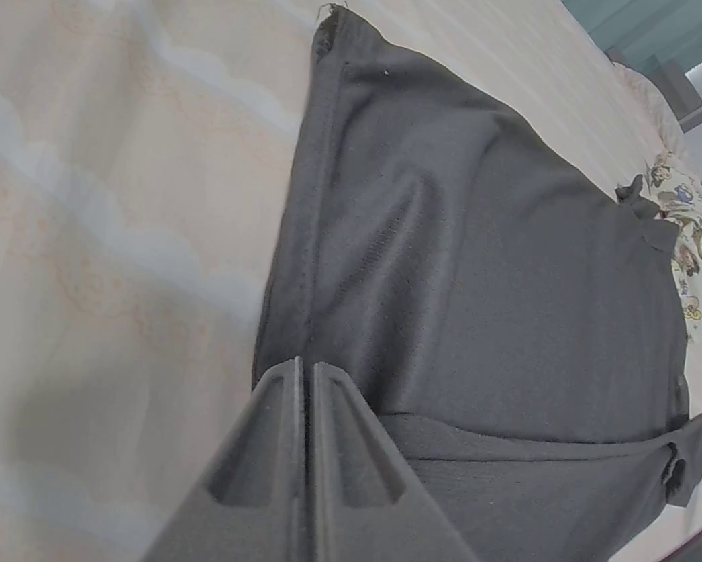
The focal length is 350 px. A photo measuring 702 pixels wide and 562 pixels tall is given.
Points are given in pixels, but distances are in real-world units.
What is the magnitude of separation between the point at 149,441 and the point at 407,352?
90 mm

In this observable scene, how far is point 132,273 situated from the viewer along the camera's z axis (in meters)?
0.093

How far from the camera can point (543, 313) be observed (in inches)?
8.14

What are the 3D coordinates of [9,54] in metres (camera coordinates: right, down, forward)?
(-0.124, -0.075, 0.071)

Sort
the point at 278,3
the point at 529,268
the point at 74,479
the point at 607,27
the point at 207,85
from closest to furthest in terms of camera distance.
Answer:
the point at 74,479
the point at 207,85
the point at 278,3
the point at 529,268
the point at 607,27

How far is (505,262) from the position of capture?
19.3 cm

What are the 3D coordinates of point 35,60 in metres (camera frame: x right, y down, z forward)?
(-0.114, -0.073, 0.077)

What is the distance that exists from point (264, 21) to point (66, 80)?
103mm

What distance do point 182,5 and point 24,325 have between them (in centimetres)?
14.8

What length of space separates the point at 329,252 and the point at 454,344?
2.73 inches

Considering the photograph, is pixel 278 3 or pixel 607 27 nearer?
pixel 278 3

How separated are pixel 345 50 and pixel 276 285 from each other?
120mm

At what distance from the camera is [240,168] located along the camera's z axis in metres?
0.119

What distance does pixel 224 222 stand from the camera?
0.113 metres

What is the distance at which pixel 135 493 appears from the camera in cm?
8.3

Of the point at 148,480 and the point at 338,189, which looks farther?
the point at 338,189

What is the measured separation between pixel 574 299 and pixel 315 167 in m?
0.212

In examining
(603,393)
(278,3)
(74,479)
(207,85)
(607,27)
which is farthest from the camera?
(607,27)

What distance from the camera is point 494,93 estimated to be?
258mm

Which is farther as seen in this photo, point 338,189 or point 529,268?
point 529,268

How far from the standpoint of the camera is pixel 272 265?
120 mm

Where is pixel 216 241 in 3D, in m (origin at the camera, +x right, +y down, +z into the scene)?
(-0.044, -0.012, 0.110)

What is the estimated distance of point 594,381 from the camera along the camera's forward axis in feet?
0.751
